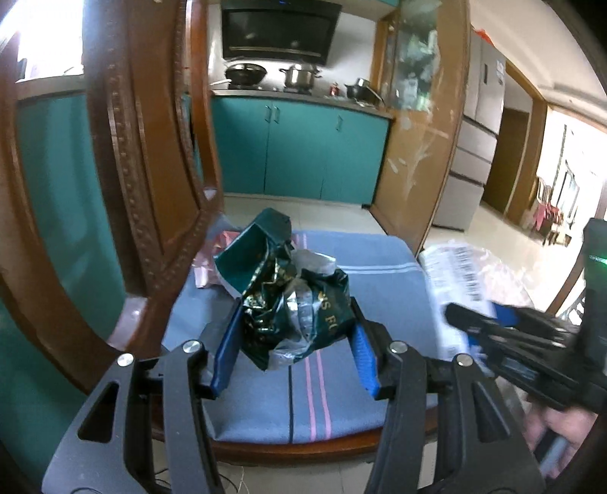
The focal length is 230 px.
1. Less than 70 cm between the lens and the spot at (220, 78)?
nope
